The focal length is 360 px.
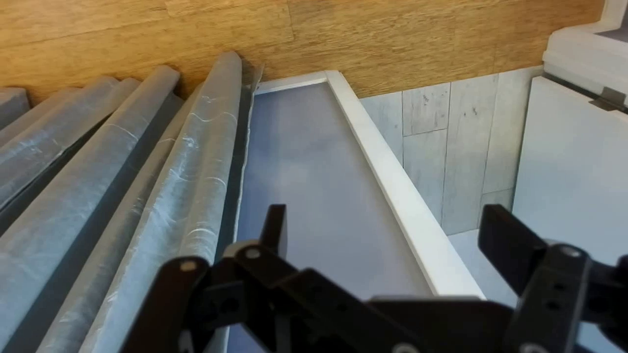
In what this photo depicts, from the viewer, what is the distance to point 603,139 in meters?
1.152

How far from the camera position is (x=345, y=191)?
2.267 feet

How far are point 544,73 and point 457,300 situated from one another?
5.464 feet

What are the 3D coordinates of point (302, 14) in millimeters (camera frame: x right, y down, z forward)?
(-49, -560, 1230)

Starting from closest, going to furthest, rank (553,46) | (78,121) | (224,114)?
1. (224,114)
2. (78,121)
3. (553,46)

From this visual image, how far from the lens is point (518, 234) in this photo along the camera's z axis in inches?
5.15

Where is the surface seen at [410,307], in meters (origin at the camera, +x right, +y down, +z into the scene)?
(0.024, 0.033, 0.093)

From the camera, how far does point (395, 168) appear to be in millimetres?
712

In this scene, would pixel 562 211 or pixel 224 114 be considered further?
pixel 562 211

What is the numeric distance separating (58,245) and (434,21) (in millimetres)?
1296

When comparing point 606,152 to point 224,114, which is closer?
point 224,114

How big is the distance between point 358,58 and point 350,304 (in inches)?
52.52

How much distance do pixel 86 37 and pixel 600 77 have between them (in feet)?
5.539

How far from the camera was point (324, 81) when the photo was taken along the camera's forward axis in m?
1.231

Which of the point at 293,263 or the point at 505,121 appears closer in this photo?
the point at 293,263

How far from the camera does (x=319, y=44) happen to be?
50.61 inches

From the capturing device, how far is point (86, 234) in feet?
1.895

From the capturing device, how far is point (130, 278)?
1.364ft

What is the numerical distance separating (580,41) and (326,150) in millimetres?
1069

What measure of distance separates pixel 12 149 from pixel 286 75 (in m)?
0.833

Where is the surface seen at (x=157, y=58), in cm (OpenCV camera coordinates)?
(-55.0, -41.4, 124.2)

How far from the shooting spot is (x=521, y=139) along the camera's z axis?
5.174 feet

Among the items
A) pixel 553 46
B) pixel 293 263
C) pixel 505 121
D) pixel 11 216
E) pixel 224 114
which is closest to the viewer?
pixel 293 263
